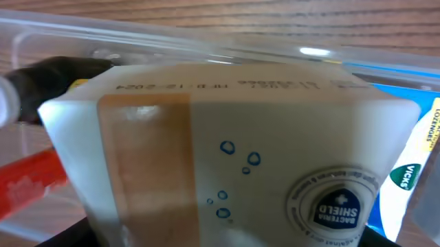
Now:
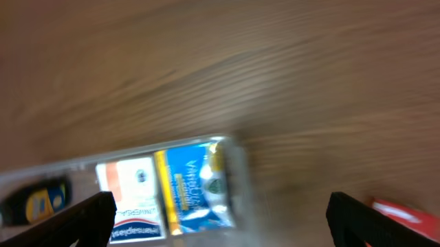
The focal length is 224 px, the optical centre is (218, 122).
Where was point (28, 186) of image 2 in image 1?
[71, 59]
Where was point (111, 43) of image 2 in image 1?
out of view
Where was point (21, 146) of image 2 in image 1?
out of view
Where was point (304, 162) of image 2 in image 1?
out of view
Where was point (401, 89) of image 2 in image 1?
out of view
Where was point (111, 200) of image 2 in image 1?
on the gripper
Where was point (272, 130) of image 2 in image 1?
out of view
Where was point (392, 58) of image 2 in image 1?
out of view
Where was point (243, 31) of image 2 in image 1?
out of view
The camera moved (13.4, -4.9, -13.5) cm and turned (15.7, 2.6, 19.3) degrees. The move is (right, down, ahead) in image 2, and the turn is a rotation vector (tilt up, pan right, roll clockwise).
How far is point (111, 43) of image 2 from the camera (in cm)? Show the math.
Same point in image 1: out of view, so can't triangulate
Depth by eye ≈ 33.2 cm
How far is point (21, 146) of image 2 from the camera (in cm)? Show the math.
Same point in image 1: out of view, so can't triangulate
Depth by eye ≈ 34.9 cm
